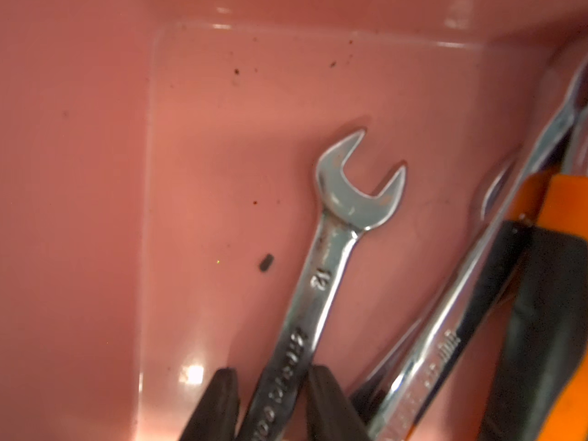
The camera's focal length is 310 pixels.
Please report the up or down distance, in the wrist camera image, between the gripper's pointing line and the small open-ended wrench at [353, 212]. [mm] Answer in a sentence. Answer: For the arm to point straight at the small open-ended wrench at [353, 212], its up/down shift in the gripper's own frame is 48 millimetres up.
How much do the fingers need to go left or right to get in line with the small open-ended wrench at [353, 212]? [mm] Answer in a sentence. Answer: The left/right displacement of the small open-ended wrench at [353, 212] relative to the tool tip is 28 millimetres right.
In gripper-forward terms, how far away is the small open-ended wrench at [353, 212] from the tips? [mm] Answer in a sentence. Answer: The forward offset of the small open-ended wrench at [353, 212] from the gripper's fingertips along the tool axis is 16 millimetres.
